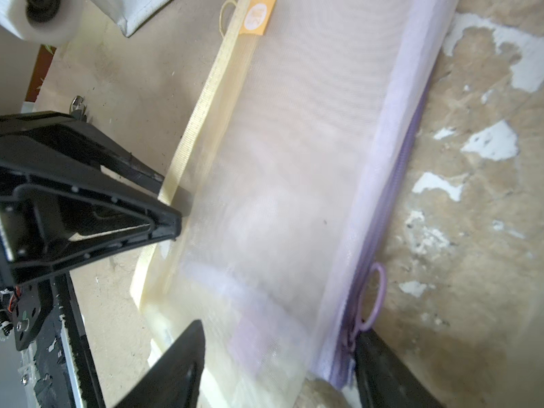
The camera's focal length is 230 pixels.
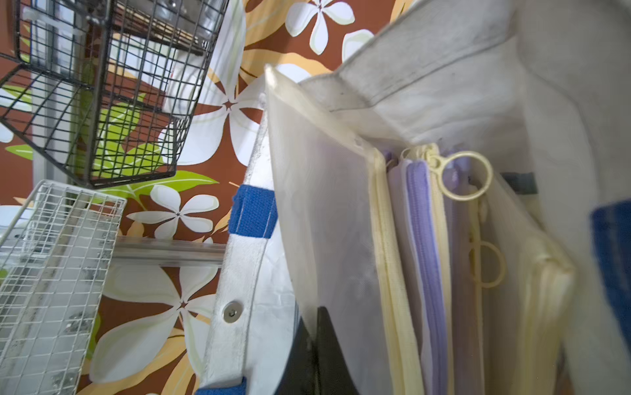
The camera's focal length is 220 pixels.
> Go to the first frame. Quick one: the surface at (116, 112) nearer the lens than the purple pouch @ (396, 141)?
nope
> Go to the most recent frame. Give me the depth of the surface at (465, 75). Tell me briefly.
It's 3.6 in away.
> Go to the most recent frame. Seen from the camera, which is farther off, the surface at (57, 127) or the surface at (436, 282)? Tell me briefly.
the surface at (57, 127)
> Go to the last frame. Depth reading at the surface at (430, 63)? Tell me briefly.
Close to 3.5 in.
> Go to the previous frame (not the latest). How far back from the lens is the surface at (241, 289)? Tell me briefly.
Approximately 5.2 in.
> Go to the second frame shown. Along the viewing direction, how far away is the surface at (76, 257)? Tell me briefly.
The camera is 9.5 in from the surface at (76, 257).
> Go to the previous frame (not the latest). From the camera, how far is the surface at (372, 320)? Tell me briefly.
3.8 in.
